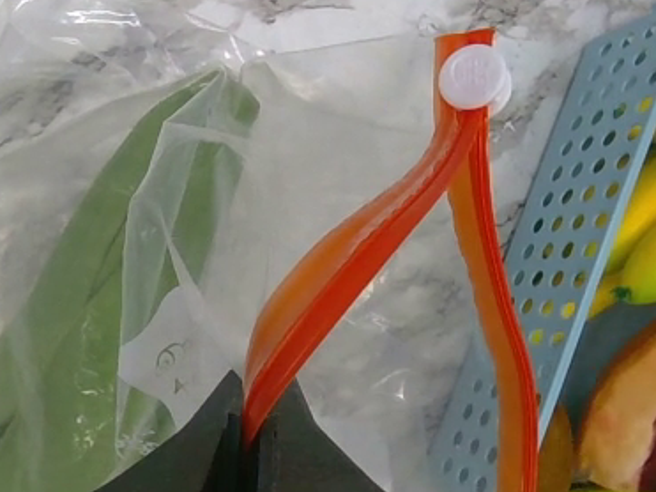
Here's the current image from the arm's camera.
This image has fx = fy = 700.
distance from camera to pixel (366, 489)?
8.1 cm, roughly.
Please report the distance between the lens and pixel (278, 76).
I'd say 34.1 cm.
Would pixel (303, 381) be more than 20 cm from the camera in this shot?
Yes
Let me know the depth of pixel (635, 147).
Its depth is about 32.6 cm.
